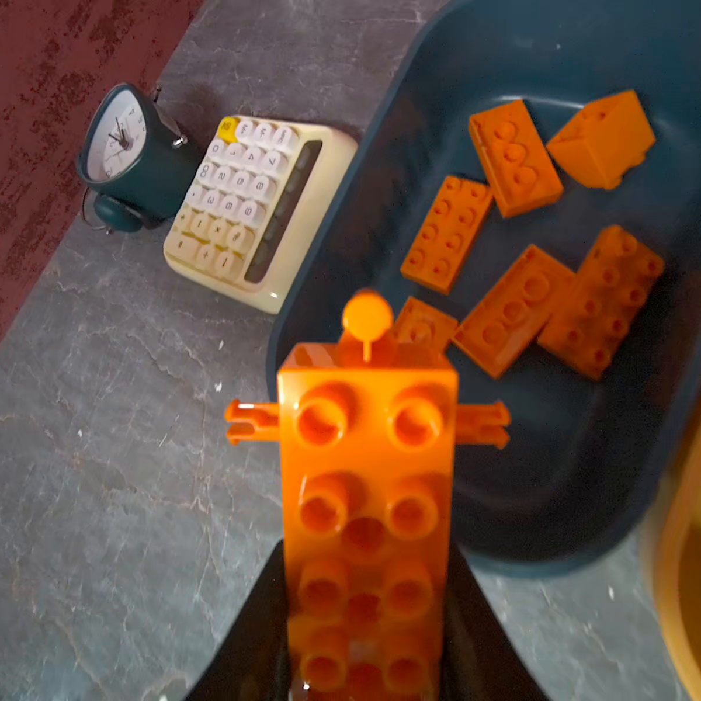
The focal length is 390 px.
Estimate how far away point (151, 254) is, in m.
0.338
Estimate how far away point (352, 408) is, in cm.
7.1
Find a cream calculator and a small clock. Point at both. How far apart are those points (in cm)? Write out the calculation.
Cream calculator: at (271, 171), depth: about 27.7 cm
Small clock: at (138, 159), depth: about 28.3 cm
Difference across the image: about 9.8 cm
Depth difference = 28.3 - 27.7 = 0.6 cm
Straight-line distance = sqrt(difference across the image^2 + depth difference^2) = sqrt(9.8^2 + 0.6^2) = 9.8 cm
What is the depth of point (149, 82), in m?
0.438
